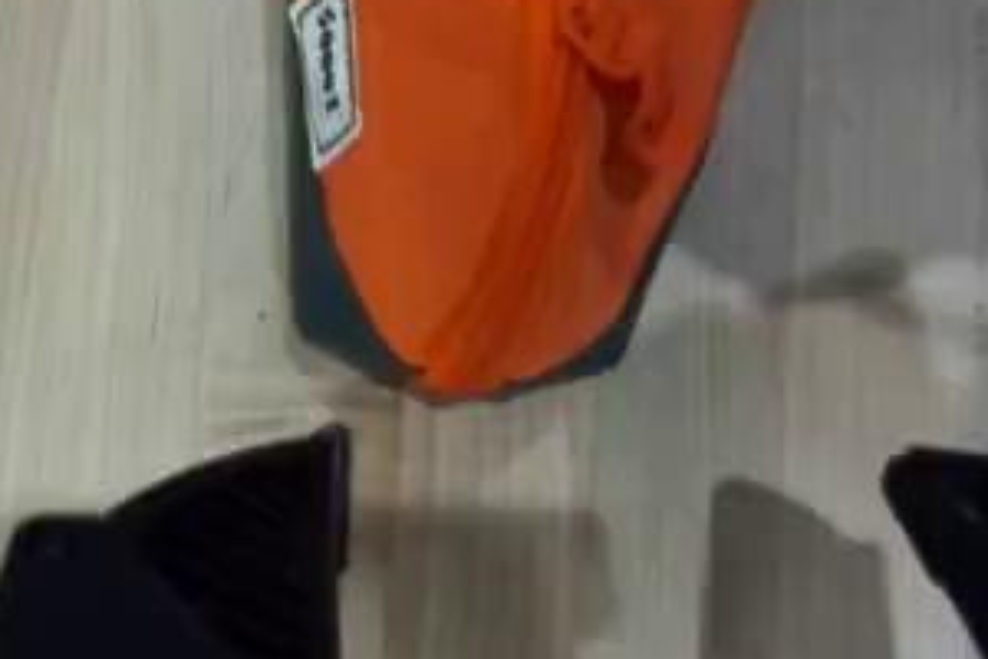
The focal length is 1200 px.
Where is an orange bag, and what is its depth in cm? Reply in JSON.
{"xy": [512, 74], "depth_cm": 20.8}
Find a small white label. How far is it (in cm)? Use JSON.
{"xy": [321, 11], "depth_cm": 25.3}
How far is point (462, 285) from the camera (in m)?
0.23
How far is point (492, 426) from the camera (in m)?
0.29
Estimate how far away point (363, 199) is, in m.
0.25
